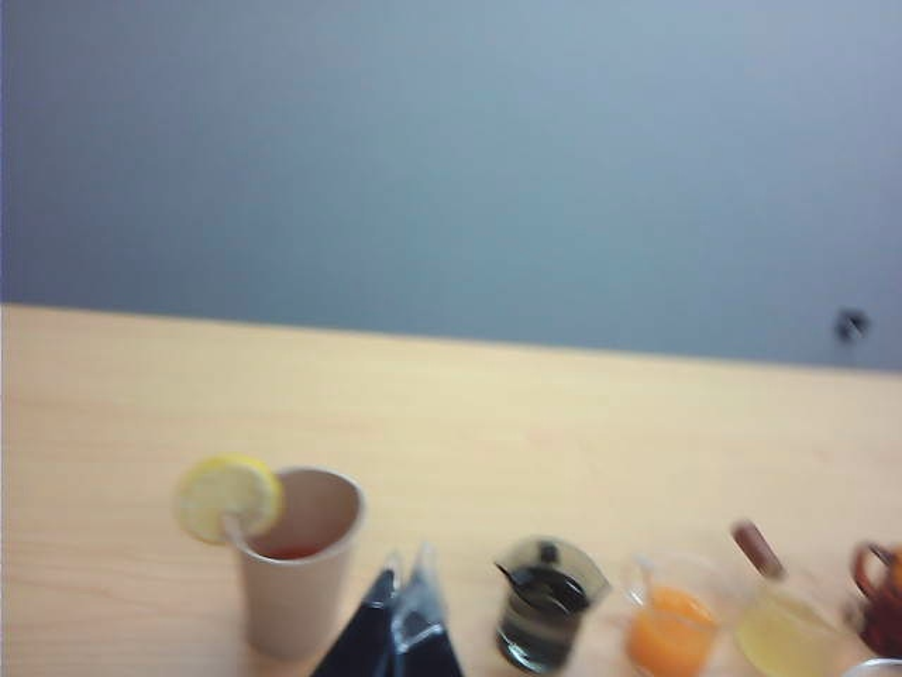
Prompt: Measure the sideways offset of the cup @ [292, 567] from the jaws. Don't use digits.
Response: Left eight centimetres.

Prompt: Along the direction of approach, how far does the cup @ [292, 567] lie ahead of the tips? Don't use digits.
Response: Sixteen centimetres.

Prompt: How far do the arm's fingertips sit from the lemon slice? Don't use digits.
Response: Twenty-eight centimetres.

